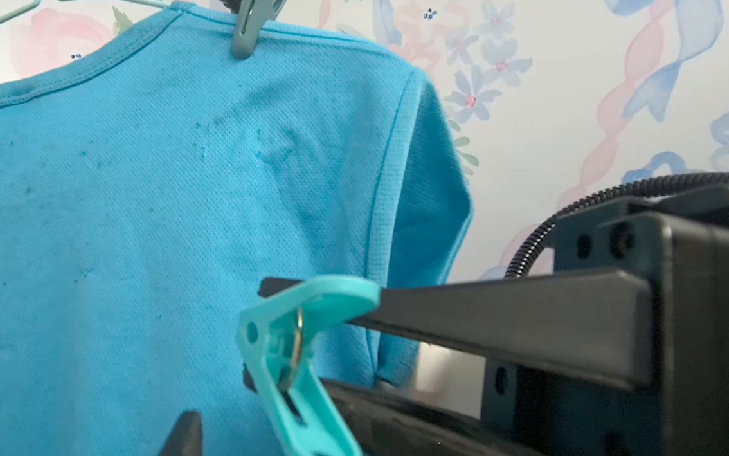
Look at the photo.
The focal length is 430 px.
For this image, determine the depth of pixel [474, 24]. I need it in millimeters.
587
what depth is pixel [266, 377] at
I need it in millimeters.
90
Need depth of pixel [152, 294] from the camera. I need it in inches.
7.3
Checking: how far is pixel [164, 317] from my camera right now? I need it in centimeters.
18.2
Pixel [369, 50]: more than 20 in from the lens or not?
no
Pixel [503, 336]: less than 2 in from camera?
no
